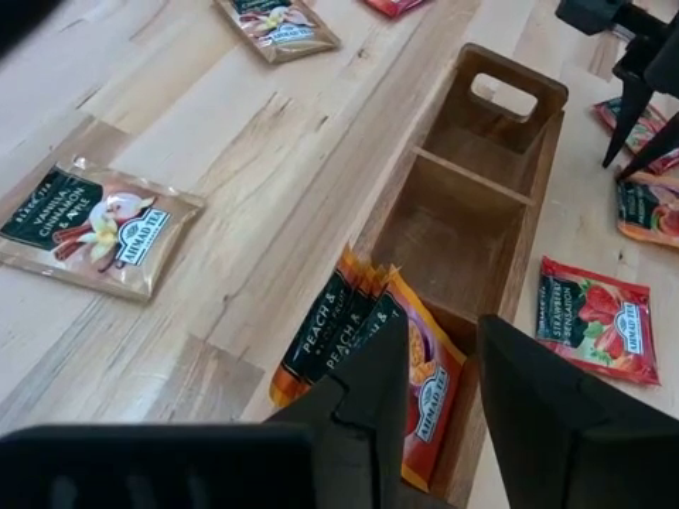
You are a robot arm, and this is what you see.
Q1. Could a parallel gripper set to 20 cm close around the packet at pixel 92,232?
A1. Yep.

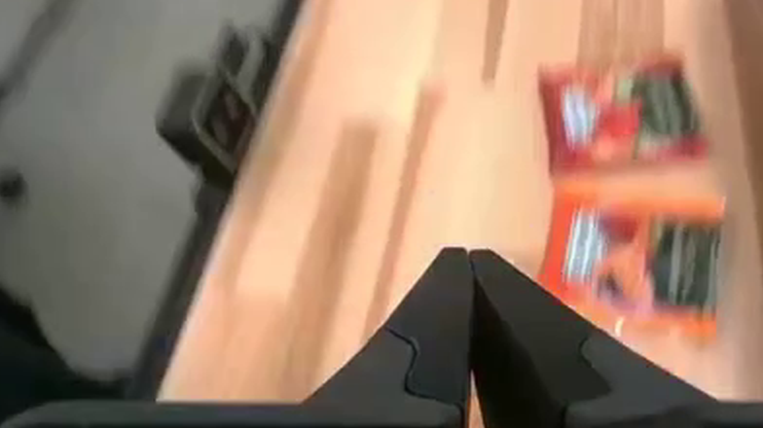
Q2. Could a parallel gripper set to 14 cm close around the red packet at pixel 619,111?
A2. Yep.

